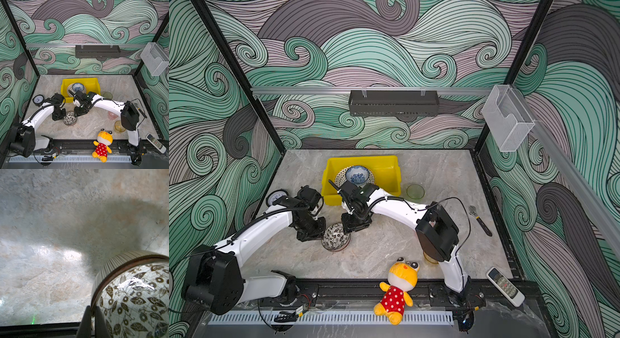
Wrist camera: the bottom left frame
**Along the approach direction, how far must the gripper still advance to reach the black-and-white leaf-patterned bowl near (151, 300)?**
34 mm.

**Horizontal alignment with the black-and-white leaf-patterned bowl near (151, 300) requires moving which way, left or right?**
Right.

